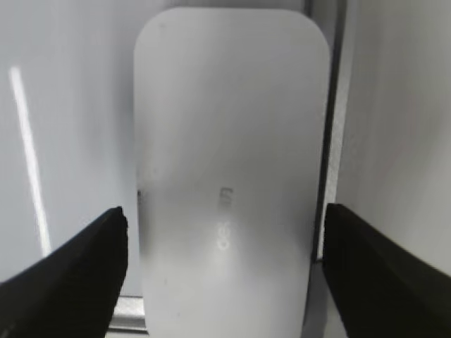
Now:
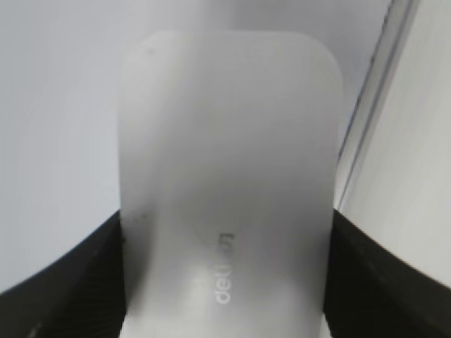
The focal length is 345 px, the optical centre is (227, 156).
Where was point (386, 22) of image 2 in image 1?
out of view
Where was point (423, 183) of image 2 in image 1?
out of view
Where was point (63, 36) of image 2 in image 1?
out of view
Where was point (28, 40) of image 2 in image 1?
out of view
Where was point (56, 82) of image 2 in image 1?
out of view
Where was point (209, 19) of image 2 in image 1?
out of view
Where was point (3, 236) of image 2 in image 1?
out of view
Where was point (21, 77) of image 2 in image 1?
out of view
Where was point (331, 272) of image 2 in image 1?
on the gripper
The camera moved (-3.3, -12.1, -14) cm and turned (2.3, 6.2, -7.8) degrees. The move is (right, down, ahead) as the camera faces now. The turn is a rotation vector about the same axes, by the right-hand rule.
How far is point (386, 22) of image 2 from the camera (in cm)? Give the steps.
In image 1: out of view, so can't triangulate
Estimated depth: about 23.8 cm
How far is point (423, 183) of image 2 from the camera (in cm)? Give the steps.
In image 1: out of view, so can't triangulate
Estimated depth: about 26.4 cm
